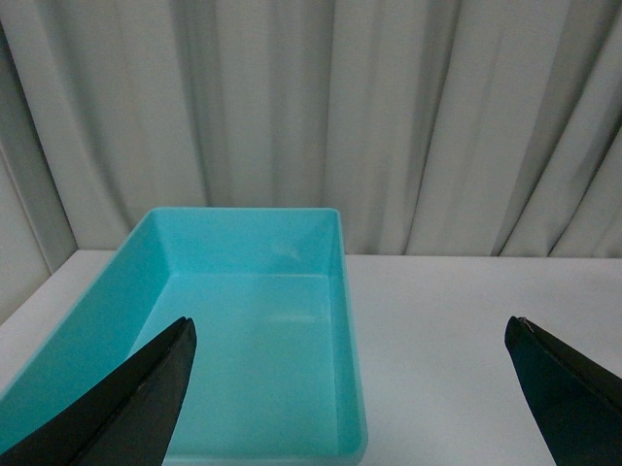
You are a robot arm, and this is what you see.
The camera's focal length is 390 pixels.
What's the distance from my viewpoint to the turquoise bin at 249,329?
44.6 cm.

For alignment with the turquoise bin at 249,329, how should the TCP move sideways and vertically in the tool frame?
7.9 cm to the left, then 24.4 cm down.

